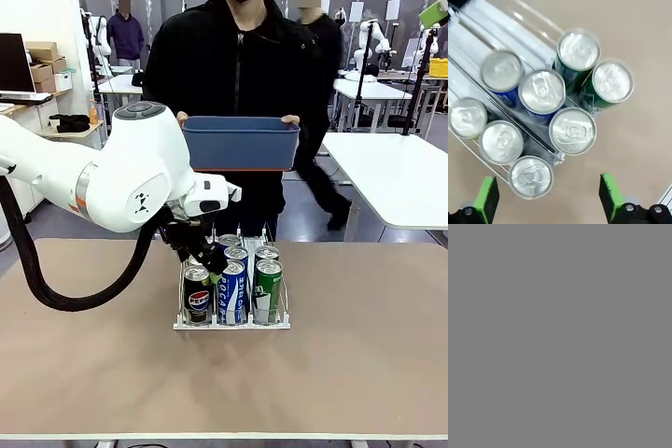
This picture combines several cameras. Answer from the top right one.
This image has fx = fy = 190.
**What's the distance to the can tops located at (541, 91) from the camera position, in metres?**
Around 0.209 metres

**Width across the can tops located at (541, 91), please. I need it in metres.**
Around 0.051 metres

